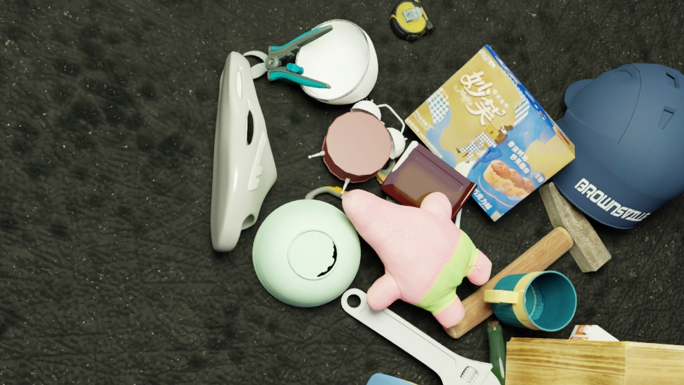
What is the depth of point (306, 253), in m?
0.827
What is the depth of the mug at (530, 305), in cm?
91.2
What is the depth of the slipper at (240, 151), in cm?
85.4
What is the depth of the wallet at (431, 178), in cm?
93.4
